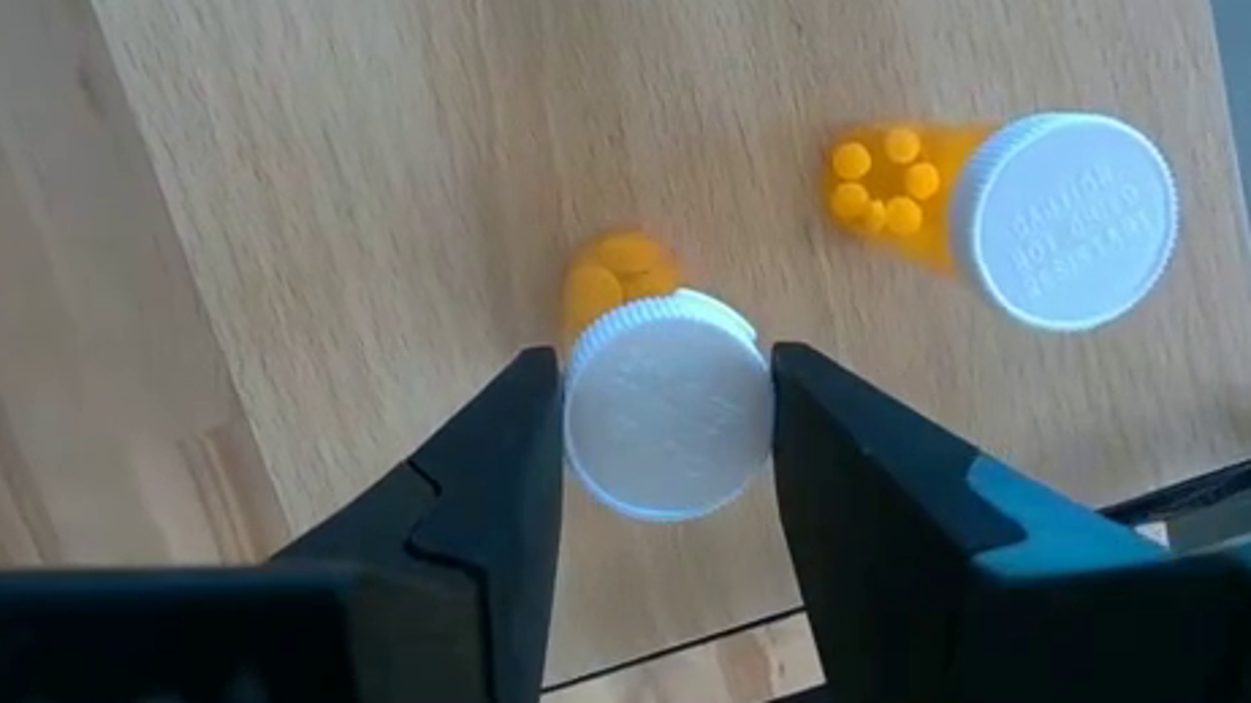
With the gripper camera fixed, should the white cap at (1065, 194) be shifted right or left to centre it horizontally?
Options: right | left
left
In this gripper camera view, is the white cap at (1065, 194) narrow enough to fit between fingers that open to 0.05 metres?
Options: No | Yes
Yes
